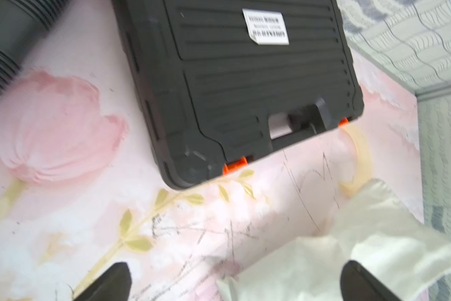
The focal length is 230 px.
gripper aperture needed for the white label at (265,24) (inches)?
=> 2 inches
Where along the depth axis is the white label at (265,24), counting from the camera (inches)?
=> 12 inches
